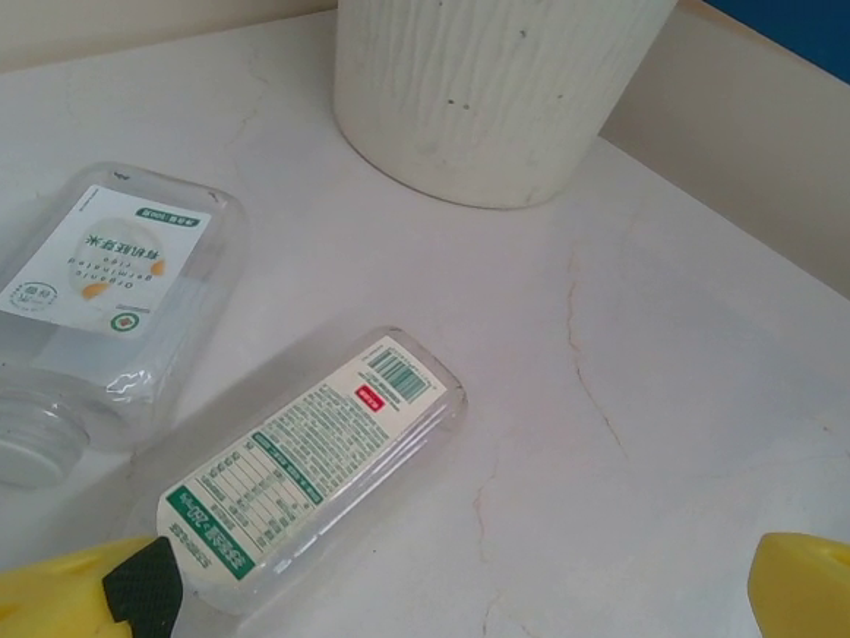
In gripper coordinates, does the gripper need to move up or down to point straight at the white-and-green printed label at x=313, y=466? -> down
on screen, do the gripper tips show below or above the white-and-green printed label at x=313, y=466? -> Below.
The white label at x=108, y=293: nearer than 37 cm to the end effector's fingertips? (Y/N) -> Y.
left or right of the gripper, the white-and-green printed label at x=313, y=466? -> left
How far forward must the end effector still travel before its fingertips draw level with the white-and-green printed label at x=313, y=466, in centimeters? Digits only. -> 10.4
